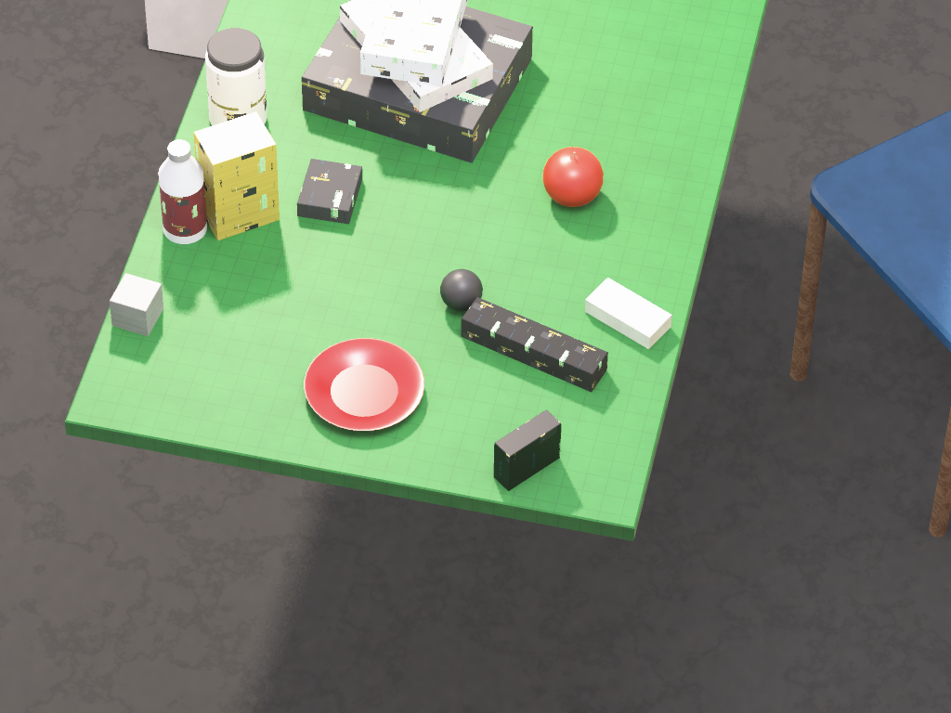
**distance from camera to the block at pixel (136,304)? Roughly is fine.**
approx. 4.7 m

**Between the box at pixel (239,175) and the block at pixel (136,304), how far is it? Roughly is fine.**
approx. 0.2 m

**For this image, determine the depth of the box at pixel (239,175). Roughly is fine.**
approx. 4.8 m

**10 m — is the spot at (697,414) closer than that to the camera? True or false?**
true

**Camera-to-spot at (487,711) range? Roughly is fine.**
approx. 5.5 m

